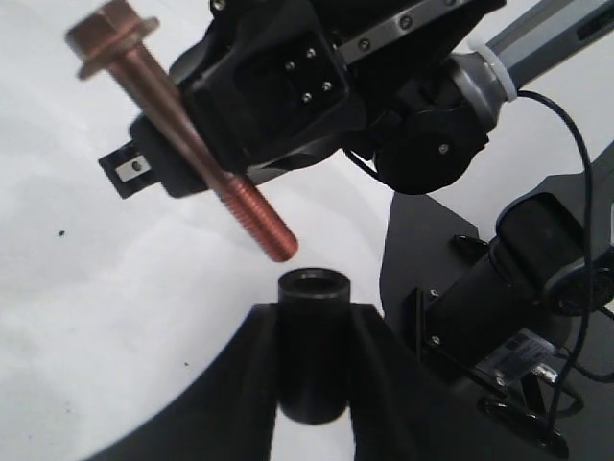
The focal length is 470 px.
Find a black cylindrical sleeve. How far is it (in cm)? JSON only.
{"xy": [312, 369], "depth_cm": 10.6}
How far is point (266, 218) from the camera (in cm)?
12.9
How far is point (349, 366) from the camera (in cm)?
10.9
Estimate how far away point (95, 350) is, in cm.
26.2
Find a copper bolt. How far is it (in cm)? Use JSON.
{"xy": [183, 128], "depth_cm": 12.9}
